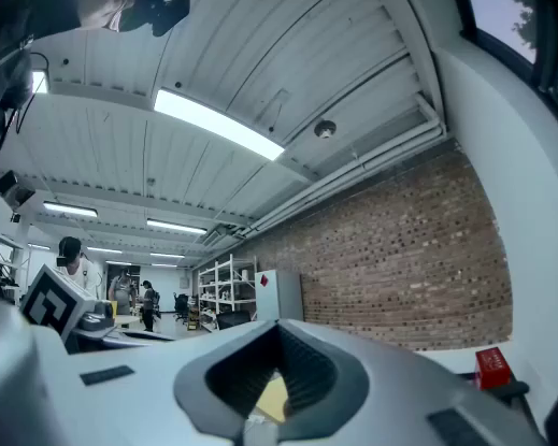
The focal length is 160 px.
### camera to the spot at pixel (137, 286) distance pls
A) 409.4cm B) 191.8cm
A

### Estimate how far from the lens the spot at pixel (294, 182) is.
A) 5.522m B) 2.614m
B

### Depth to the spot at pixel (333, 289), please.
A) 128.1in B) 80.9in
B

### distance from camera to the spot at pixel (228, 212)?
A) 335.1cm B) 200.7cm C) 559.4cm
A

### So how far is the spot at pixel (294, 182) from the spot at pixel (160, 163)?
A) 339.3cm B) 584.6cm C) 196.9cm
C

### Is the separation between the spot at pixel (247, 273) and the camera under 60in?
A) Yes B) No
B

